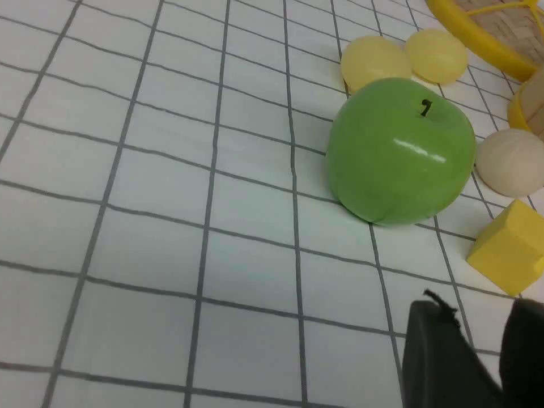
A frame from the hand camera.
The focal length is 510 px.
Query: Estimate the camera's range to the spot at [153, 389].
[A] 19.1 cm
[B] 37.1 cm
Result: A
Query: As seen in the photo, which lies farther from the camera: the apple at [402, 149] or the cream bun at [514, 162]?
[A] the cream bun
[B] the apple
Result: A
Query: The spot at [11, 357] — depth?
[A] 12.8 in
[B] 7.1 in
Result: B
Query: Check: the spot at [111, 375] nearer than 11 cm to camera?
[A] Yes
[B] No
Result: B
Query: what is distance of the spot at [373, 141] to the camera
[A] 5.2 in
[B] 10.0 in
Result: B
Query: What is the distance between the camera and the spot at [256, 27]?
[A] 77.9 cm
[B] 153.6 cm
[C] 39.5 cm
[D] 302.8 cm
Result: C
